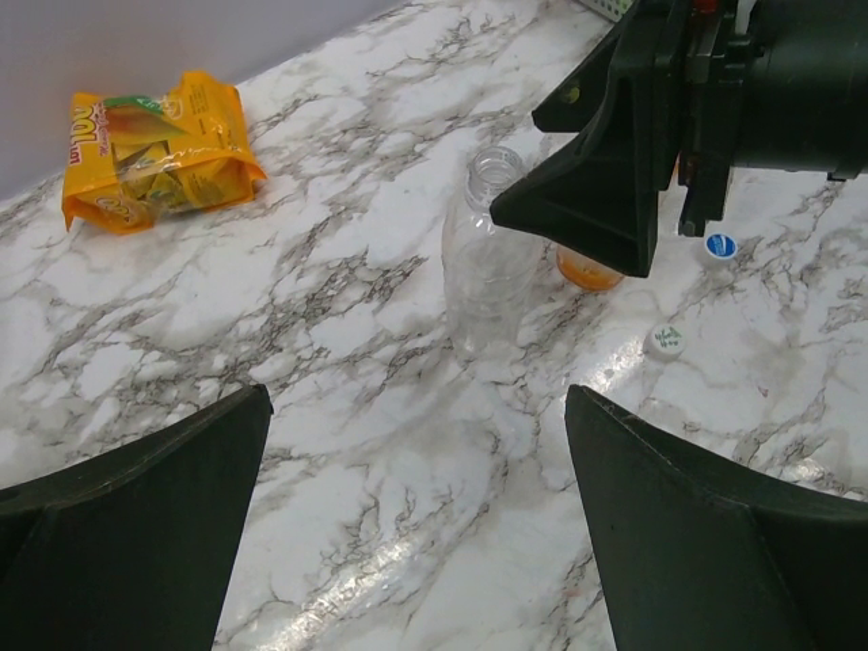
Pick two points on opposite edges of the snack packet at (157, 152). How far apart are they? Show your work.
Physical span ≈ 15.8 cm
Edge pixels: (67, 170), (245, 135)
Span in pixels = sqrt((245 - 67)^2 + (170 - 135)^2) = 181 px
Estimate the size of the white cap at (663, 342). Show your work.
Physical span ≈ 3.2 cm
Edge pixels: (646, 342), (685, 342)
Span in pixels = 685 - 646 = 39 px
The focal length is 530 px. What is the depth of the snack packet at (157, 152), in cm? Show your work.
Depth = focal length * physical span / span in pixels = 530 * 15.8 / 181 = 46.3 cm
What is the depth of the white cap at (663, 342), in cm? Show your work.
Depth = focal length * physical span / span in pixels = 530 * 3.2 / 39 = 43.5 cm
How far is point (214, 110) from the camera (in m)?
0.505
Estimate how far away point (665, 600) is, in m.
0.087
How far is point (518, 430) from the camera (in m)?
0.414
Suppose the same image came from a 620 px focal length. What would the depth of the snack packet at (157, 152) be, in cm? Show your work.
Depth = focal length * physical span / span in pixels = 620 * 15.8 / 181 = 54.1 cm
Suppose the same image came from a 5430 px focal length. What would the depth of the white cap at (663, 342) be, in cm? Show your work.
Depth = focal length * physical span / span in pixels = 5430 * 3.2 / 39 = 445.5 cm
